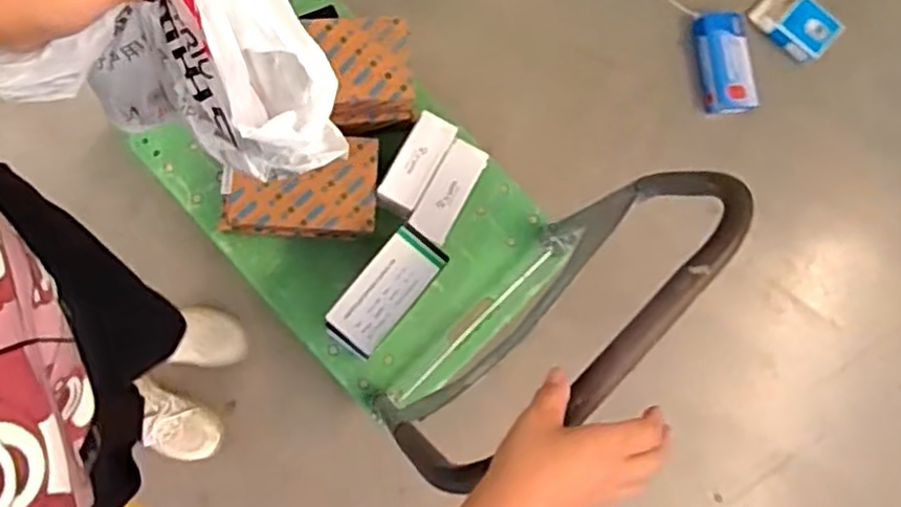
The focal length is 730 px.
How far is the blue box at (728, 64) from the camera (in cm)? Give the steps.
Edges: (712, 12), (732, 113)
True size ~ 21.6 cm
Apparent size = sqrt((732 - 712)**2 + (113 - 12)**2) = 103 px
Depth = focal length * true size / apparent size = 730 * 21.6 / 103 = 153.1 cm
